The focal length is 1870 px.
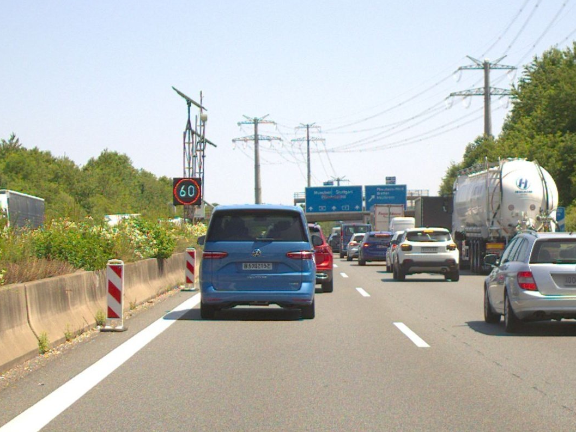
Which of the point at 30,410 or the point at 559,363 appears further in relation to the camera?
the point at 559,363

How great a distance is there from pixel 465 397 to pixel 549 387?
1441 millimetres

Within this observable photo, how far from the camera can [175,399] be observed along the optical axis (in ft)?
52.9

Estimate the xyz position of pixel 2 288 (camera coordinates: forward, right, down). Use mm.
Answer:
(19687, -3011, 765)

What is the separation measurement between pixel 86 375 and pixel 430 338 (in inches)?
294

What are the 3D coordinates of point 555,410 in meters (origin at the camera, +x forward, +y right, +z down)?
(15.33, 2.20, 1.59)

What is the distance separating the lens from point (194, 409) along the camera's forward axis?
15.3 m

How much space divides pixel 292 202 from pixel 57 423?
54.1ft

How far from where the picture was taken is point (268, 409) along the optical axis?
50.3 ft

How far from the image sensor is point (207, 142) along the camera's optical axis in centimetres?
7548

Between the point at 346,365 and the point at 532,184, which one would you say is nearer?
the point at 346,365

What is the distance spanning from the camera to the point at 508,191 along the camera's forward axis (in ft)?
198

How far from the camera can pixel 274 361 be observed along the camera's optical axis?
2061cm

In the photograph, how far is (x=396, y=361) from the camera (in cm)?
2057

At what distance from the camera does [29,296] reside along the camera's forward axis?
20996 mm

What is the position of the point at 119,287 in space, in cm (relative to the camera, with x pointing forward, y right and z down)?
(2642, -239, 101)

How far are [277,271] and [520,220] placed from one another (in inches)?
1250

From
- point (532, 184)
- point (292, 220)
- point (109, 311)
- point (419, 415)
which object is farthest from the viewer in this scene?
point (532, 184)

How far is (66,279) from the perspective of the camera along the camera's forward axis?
79.9 feet

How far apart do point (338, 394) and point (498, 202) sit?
148ft

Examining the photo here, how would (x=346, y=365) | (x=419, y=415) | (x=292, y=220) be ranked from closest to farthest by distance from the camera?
1. (x=419, y=415)
2. (x=346, y=365)
3. (x=292, y=220)

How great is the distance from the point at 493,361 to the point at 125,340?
5.62 metres
